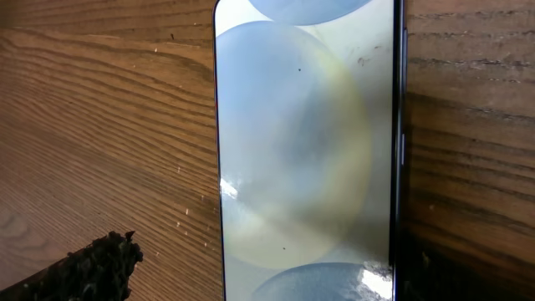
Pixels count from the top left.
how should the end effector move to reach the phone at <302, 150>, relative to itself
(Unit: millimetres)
14 to the right, 28 up and 21 forward

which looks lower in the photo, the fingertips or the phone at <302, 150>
the fingertips

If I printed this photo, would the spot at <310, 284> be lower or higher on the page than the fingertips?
lower

